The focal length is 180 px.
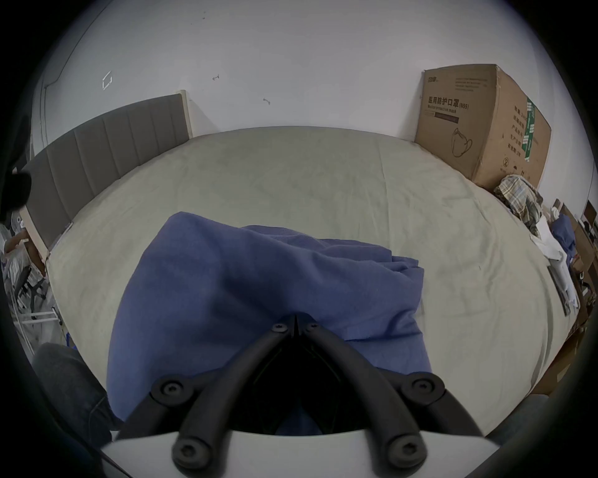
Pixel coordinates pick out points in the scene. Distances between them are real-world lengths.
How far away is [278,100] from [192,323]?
3.742ft

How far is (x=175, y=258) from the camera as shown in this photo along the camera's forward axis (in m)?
0.10

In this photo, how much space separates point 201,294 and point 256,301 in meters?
0.04

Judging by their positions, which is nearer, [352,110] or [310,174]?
[310,174]

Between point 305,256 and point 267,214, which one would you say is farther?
point 267,214

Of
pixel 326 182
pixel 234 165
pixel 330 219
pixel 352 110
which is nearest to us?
pixel 330 219

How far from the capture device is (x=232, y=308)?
105mm

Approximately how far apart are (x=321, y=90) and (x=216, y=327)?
1128 millimetres

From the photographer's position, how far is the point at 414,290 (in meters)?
0.12

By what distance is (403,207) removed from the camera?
236 mm

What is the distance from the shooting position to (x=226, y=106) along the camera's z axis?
861 millimetres

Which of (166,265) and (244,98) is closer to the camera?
(166,265)

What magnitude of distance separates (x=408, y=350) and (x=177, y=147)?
1190 mm

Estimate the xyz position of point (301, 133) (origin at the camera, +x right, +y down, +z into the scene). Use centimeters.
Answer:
(0.9, -44.8, 66.6)

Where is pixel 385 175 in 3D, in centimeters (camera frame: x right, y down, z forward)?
(18.0, -13.6, 32.8)

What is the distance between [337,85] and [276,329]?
113.1 centimetres

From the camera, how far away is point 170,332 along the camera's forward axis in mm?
80

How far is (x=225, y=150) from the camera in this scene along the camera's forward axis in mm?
494

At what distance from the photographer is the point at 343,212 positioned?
222 millimetres

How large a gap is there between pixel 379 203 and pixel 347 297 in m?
0.18

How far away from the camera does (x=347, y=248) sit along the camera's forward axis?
0.15 m

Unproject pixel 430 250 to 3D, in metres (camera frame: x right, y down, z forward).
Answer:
(0.156, 0.012, 0.172)

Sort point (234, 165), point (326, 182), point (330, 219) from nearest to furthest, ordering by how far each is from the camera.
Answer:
1. point (330, 219)
2. point (326, 182)
3. point (234, 165)
